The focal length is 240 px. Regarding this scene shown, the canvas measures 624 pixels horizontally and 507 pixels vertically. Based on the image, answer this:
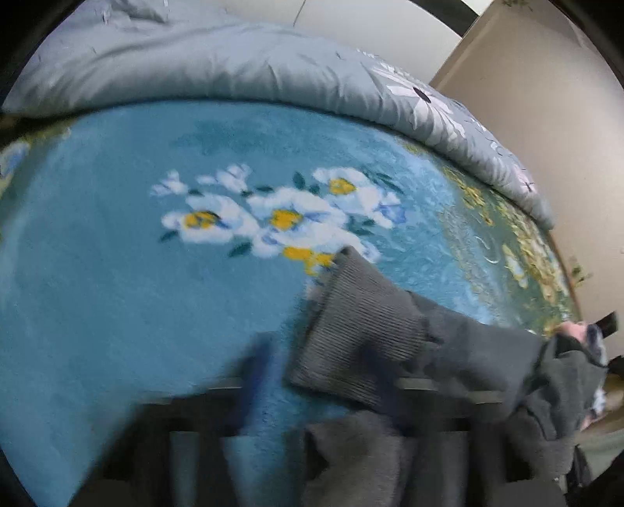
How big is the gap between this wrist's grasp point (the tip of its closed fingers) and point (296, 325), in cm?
2.1

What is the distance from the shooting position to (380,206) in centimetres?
22.8

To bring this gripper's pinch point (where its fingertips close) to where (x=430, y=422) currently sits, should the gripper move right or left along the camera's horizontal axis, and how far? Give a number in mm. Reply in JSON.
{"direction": "right", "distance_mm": 35}

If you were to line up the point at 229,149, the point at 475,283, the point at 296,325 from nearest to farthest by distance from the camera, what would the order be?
the point at 296,325
the point at 229,149
the point at 475,283

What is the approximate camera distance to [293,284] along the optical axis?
0.160 m

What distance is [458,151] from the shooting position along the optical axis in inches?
13.90

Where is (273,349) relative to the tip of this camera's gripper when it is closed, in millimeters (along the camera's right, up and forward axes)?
(-25, -9, 5)

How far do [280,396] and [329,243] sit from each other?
0.117 meters

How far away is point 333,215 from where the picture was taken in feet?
0.659

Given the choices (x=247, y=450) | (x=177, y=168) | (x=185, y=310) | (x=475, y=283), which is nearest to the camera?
(x=247, y=450)

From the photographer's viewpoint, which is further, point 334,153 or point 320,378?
point 334,153

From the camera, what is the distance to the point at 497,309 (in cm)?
23.1

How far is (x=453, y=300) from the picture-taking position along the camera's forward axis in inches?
8.12

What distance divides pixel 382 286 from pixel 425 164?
0.301m

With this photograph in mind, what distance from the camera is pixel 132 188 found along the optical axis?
5.70 inches

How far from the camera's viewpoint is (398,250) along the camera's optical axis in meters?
0.208

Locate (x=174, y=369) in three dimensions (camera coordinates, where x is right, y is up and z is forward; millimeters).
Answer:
(-79, -53, 109)

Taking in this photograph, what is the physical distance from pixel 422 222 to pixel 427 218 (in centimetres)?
1.5

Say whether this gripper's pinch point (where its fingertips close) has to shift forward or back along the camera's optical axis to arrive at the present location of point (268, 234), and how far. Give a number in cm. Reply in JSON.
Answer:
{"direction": "forward", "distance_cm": 4.0}

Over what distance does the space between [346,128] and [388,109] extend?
8.4cm

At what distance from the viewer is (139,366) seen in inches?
3.98

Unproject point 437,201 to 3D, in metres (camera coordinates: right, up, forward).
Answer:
(0.162, 0.096, 0.280)

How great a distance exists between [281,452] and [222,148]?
0.809 feet

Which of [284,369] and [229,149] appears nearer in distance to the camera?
[284,369]

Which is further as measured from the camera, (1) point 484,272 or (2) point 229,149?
(1) point 484,272

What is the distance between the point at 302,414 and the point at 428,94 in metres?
0.537

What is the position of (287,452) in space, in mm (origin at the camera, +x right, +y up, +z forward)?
(-16, -100, 107)
